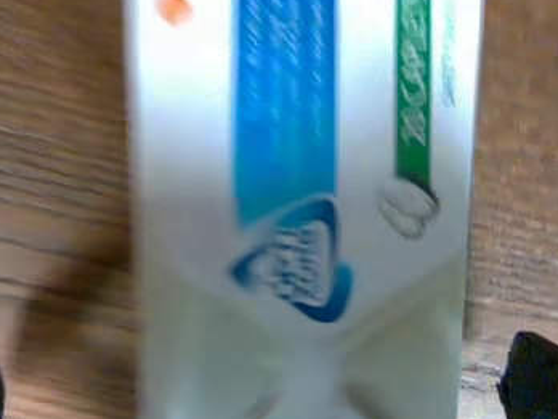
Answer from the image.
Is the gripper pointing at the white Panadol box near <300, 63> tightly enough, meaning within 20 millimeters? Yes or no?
no
